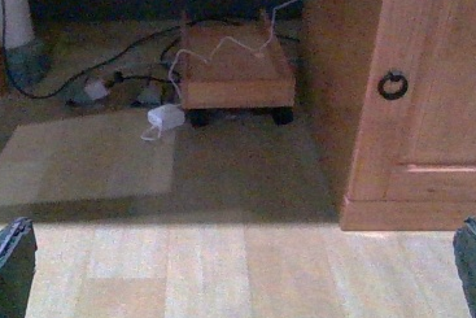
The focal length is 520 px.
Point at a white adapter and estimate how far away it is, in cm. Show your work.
Location: (165, 117)
Endpoints: (149, 122), (183, 111)
Apparent size = sqrt((183 - 149)^2 + (122 - 111)^2) = 36 px
Physical size: about 8.0 cm
Distance from the camera = focal length * physical size / apparent size = 520 * 8.0 / 36 = 115.6 cm
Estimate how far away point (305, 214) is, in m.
0.92
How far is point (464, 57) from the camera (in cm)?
71.3
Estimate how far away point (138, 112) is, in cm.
123.2
